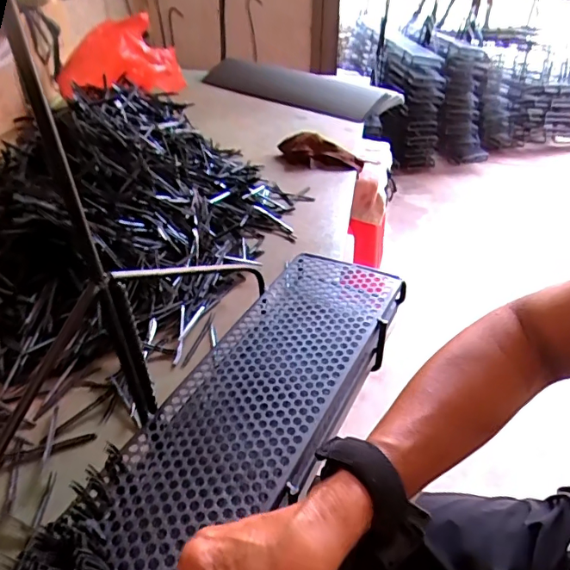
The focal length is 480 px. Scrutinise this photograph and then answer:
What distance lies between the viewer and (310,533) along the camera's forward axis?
0.265 m

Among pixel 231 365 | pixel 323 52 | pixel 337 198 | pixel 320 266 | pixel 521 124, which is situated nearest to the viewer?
pixel 231 365

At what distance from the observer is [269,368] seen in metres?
0.489

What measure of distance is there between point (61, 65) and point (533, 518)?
1437mm

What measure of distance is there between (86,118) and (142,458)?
0.492 m

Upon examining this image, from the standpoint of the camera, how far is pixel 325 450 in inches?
12.58

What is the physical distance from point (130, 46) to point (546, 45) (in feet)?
7.071

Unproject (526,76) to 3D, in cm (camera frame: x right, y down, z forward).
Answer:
(116.2, -100.5, 232.2)

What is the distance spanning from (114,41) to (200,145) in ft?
1.699

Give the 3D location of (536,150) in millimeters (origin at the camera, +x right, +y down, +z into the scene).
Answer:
(1210, -647, 2323)

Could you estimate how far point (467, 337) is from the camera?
353mm

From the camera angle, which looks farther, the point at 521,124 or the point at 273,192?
the point at 521,124

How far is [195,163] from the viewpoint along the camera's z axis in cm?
87.8

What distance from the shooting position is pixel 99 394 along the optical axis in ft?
1.837

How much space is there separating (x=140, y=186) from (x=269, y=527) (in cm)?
58.4

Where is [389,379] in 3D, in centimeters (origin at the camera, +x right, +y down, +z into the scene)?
(28.5, 25.7, 132.3)

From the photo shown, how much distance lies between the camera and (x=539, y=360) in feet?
1.119

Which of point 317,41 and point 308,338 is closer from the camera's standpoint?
point 308,338

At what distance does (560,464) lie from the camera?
104.0 cm

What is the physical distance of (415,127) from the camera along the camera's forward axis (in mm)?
1879

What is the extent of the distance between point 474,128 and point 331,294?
1773 mm

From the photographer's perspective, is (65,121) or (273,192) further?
(273,192)

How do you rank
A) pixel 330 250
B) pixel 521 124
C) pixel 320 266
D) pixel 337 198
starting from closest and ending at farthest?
pixel 320 266 → pixel 330 250 → pixel 337 198 → pixel 521 124
